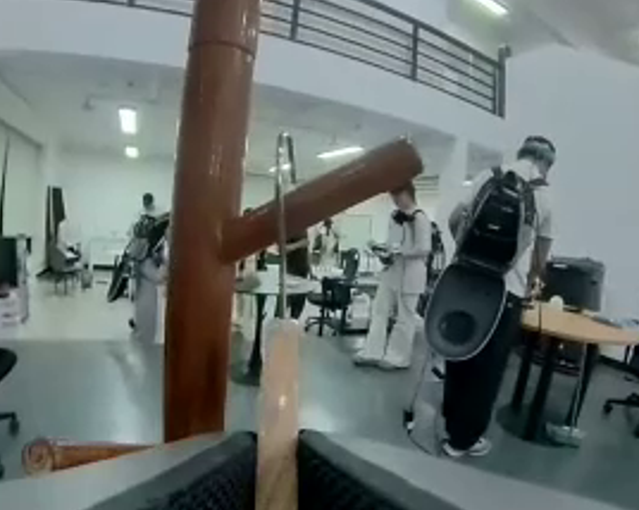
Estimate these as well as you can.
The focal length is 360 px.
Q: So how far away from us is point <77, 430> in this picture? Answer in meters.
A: 1.678 meters
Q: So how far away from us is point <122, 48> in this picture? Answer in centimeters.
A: 258.5 centimeters
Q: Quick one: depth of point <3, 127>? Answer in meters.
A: 3.962 meters
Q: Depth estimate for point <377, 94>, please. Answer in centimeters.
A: 394.8 centimeters
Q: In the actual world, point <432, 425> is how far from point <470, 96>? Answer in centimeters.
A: 454.1 centimeters
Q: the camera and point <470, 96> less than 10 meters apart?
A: yes
